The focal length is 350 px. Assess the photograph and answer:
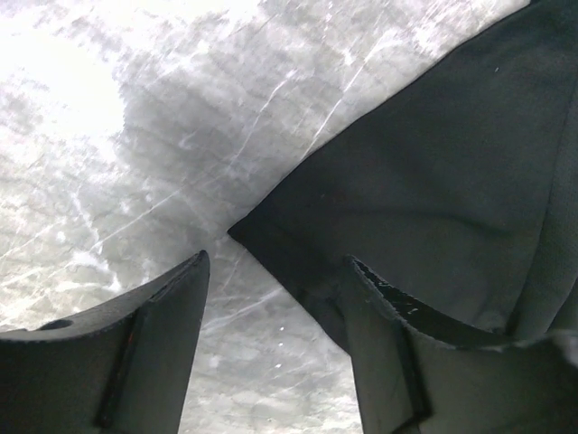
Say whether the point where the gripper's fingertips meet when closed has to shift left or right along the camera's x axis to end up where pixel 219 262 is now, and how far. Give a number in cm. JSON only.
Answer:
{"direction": "left", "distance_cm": 2.4}

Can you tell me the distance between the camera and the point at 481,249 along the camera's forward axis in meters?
0.181

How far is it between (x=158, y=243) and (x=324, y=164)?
75 mm

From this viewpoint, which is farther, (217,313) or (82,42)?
(217,313)

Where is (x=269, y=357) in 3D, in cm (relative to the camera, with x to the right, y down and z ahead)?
(-1.0, 7.3, 18.5)

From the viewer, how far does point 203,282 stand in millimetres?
139

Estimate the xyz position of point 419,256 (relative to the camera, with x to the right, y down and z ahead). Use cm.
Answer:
(6.6, 1.8, 17.6)

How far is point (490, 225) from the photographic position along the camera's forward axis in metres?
0.174

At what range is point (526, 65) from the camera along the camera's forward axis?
143 millimetres

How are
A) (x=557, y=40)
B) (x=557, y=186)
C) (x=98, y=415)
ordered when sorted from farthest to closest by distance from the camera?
1. (x=557, y=186)
2. (x=557, y=40)
3. (x=98, y=415)

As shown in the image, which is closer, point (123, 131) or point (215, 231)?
point (123, 131)

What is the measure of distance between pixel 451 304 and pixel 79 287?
184 mm

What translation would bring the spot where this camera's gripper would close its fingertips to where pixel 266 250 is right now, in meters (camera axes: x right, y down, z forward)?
(-0.003, -0.004, 0.007)

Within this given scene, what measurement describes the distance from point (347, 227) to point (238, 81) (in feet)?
0.251

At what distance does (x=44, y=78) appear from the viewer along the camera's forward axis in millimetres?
111

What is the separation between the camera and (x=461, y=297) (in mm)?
194

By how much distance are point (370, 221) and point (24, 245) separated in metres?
0.141

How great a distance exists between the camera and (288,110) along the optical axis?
0.132 m

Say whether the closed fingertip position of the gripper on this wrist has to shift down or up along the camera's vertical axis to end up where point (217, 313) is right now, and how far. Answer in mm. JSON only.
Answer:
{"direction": "down", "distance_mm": 26}

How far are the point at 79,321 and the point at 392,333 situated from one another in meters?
0.067

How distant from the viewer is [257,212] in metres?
0.147

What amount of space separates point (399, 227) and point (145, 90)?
4.73 inches

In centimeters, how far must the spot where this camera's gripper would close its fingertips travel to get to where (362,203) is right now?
4.6

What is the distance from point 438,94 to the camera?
141mm

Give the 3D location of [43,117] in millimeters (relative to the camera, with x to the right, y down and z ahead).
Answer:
(-81, -34, 116)

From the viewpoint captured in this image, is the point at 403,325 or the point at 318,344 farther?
the point at 318,344

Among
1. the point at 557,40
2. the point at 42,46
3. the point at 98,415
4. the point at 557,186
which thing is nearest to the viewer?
the point at 98,415
